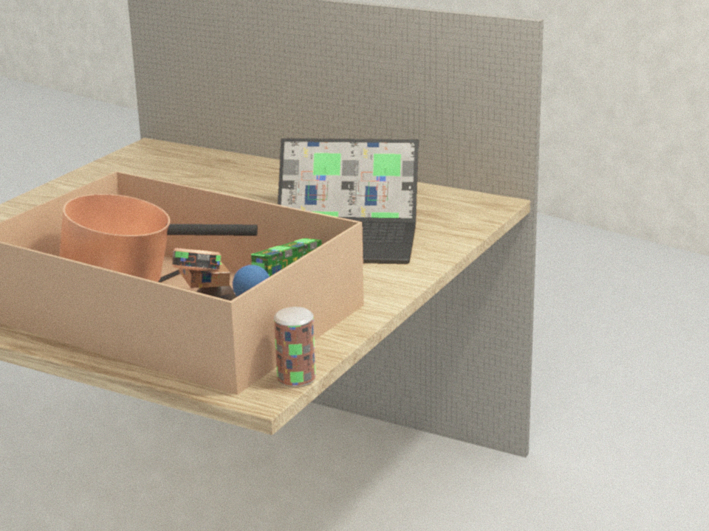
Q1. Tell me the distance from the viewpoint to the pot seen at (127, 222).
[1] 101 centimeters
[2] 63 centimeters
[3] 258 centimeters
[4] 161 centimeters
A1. 3

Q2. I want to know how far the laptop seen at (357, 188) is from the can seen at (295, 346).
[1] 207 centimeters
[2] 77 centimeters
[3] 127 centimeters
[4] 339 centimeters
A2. 2

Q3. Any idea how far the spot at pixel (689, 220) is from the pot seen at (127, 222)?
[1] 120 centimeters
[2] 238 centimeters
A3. 2

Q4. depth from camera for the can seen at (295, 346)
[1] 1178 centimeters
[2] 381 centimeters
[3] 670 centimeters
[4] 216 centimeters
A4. 4

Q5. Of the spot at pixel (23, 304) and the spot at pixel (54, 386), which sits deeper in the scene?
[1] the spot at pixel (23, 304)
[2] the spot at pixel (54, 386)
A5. 2

